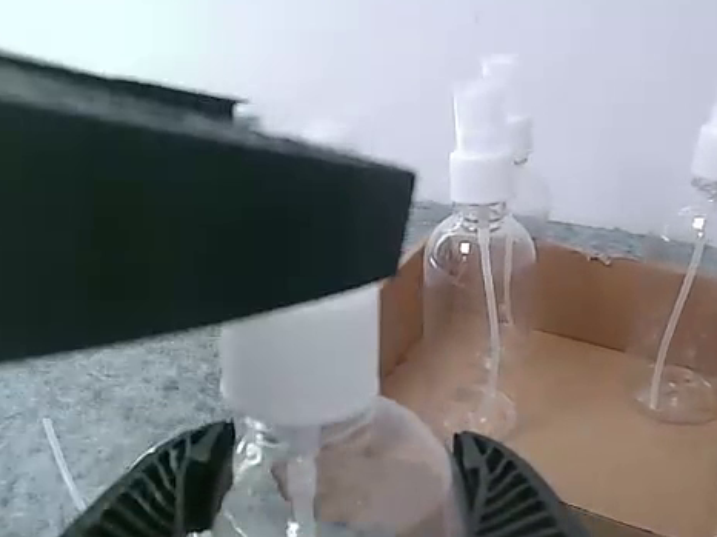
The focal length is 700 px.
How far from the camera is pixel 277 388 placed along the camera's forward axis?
0.331 ft

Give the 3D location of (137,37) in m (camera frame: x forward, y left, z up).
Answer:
(0.554, 0.176, 0.184)

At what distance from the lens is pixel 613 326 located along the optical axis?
1.064ft

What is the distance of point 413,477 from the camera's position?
0.367ft

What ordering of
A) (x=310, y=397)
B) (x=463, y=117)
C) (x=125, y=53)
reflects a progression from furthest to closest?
1. (x=125, y=53)
2. (x=463, y=117)
3. (x=310, y=397)

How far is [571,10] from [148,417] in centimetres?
30.8

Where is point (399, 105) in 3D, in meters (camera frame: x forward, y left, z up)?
(0.474, -0.027, 0.109)

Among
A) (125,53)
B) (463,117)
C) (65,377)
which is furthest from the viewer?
(125,53)

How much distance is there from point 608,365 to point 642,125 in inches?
6.35

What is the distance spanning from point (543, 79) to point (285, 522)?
0.363 meters

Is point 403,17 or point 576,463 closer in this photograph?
point 576,463

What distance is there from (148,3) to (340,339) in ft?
1.662

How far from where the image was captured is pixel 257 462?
0.111m

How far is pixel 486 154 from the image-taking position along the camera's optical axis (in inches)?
9.49

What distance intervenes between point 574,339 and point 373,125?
22.3 cm

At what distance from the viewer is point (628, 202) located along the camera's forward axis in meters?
0.438

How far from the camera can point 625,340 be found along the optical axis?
1.059 ft

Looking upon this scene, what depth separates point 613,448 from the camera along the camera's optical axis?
0.276 m

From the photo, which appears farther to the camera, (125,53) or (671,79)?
(125,53)

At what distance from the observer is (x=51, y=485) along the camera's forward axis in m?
0.283

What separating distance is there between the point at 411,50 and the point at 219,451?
14.85 inches

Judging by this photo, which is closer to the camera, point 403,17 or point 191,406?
point 191,406

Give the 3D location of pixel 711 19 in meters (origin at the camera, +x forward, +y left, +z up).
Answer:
(0.366, -0.176, 0.124)
